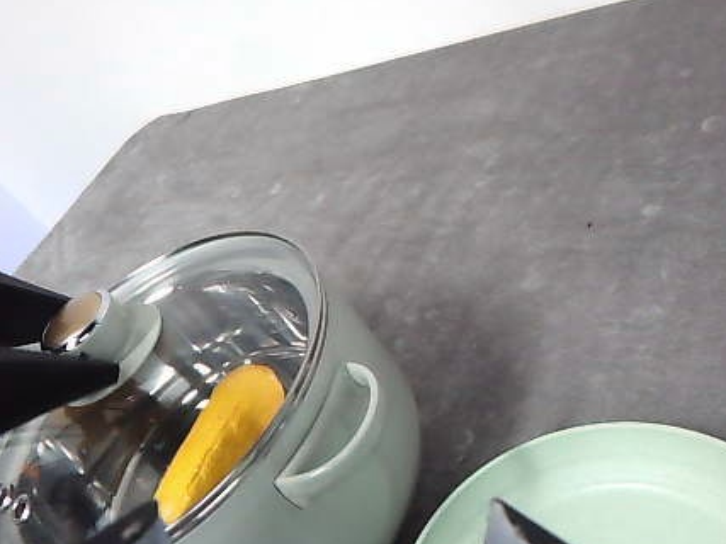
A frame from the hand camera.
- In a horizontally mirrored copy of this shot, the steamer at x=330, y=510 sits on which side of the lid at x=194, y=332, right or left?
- Left.
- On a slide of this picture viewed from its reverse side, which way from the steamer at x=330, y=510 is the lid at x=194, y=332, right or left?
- Right.
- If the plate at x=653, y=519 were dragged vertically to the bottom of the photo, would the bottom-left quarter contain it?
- No.
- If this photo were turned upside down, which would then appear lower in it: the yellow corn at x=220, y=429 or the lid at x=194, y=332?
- The lid.
